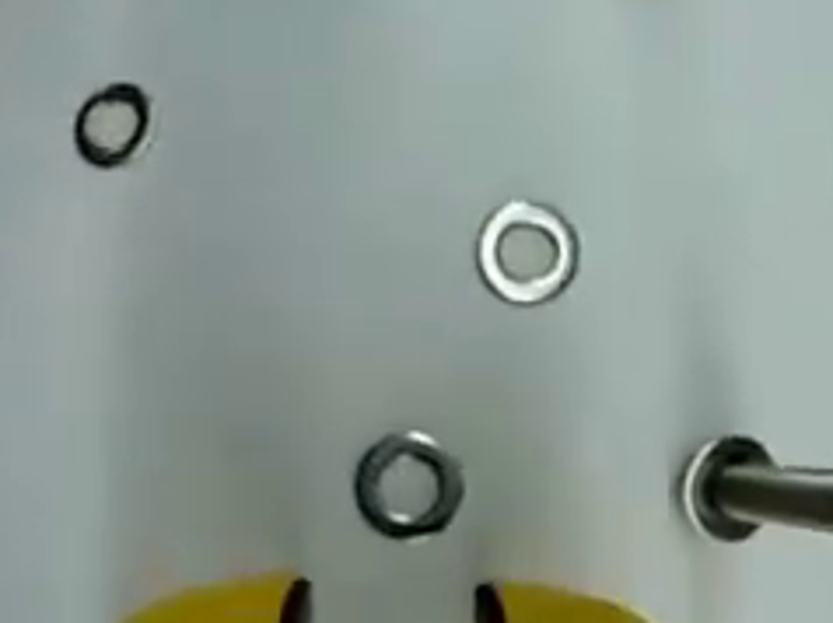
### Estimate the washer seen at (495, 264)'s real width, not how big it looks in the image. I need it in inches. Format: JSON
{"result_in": 0.7}

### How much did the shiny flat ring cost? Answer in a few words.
Can't tell from the photo.

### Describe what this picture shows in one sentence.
Small metal hardware, including ring-shaped pieces and one with a rod-like shaft, sits on a pale surface, with yellow gripper fingers with dark tips at the bottom edge.

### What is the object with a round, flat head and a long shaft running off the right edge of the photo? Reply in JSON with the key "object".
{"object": "bolt"}

